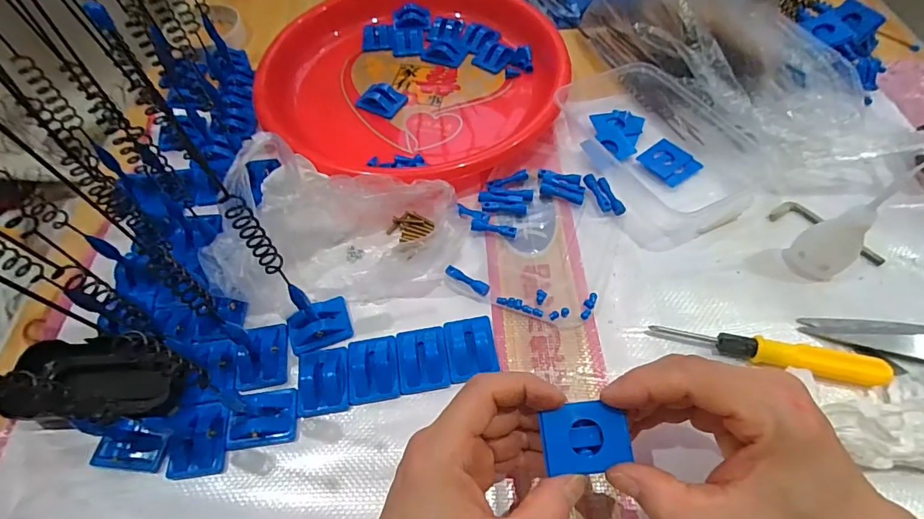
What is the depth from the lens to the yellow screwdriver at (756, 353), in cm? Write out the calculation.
Opposite edges: (650, 331), (894, 375)
Physical size across the view ≈ 16.5 cm
Apparent size = √((894 - 650)² + (375 - 331)²) = 248 px
Focal length ≈ 450 px
Distance from the camera = focal length · physical size / apparent size = 450 · 16.5 / 248 = 29.9 cm
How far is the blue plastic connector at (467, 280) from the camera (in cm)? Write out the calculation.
Opposite edges: (445, 268), (488, 292)
Physical size across the view ≈ 3.7 cm
Apparent size = √((488 - 445)² + (292 - 268)²) = 49 px
Distance from the camera = focal length · physical size / apparent size = 450 · 3.7 / 49 = 34.0 cm
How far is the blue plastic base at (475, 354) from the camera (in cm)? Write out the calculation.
Opposite edges: (456, 321), (467, 381)
Physical size across the view ≈ 4.3 cm
Apparent size = √((467 - 456)² + (381 - 321)²) = 61 px
Distance from the camera = focal length · physical size / apparent size = 450 · 4.3 / 61 = 31.7 cm
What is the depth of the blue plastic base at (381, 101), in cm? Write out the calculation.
Opposite edges: (364, 91), (400, 109)
Physical size across the view ≈ 4.0 cm
Apparent size = √((400 - 364)² + (109 - 91)²) = 40 px
Distance from the camera = focal length · physical size / apparent size = 450 · 4.0 / 40 = 45.0 cm
